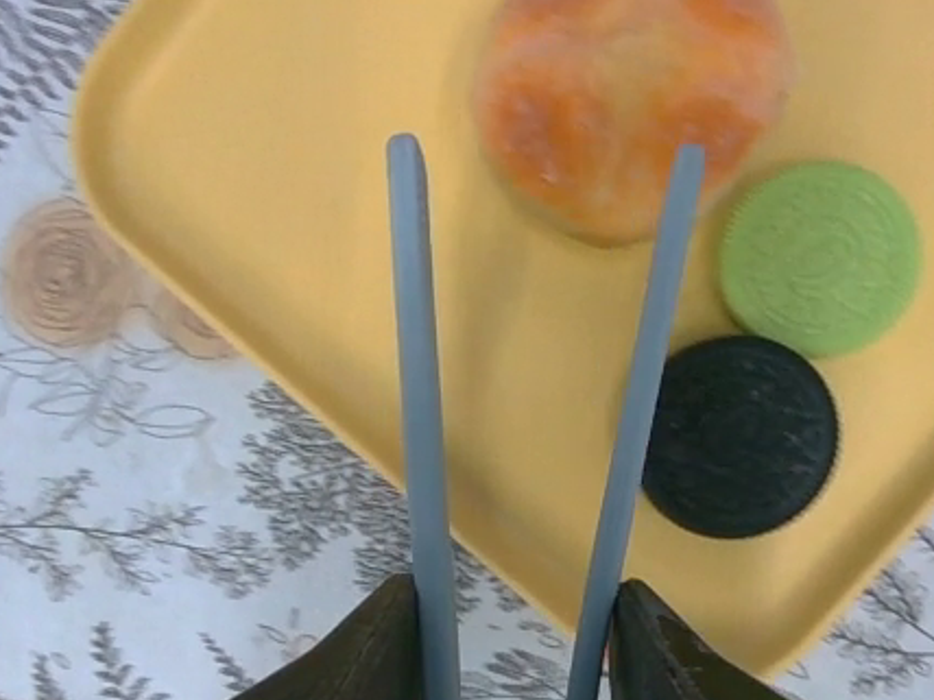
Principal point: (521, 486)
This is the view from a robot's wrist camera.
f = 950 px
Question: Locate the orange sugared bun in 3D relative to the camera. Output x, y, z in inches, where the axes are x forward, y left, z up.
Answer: (7.4, -0.9, 3.3)

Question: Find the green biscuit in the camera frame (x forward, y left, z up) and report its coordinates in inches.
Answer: (8.3, -2.6, 2.1)

